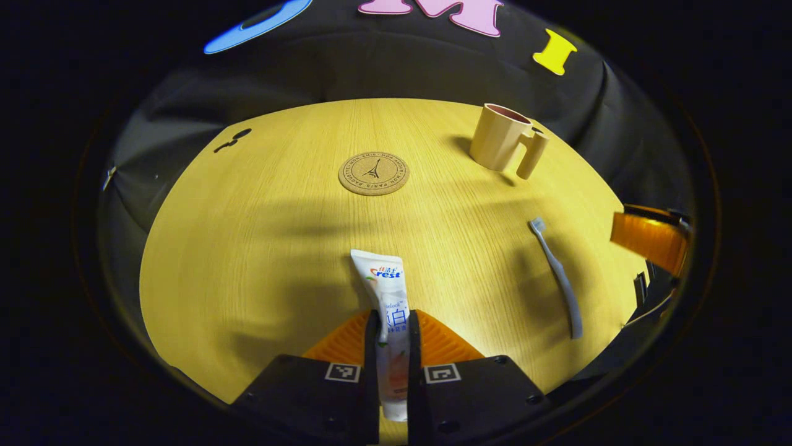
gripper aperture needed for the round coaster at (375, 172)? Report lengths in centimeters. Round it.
Around 9cm, I'd say.
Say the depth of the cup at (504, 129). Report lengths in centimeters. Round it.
21cm.
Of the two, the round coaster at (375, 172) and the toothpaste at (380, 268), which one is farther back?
I think the round coaster.
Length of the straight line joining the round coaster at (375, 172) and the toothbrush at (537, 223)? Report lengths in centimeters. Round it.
That's roughly 23cm.
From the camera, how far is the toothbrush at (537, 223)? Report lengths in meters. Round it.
It's roughly 0.21m from the lens.
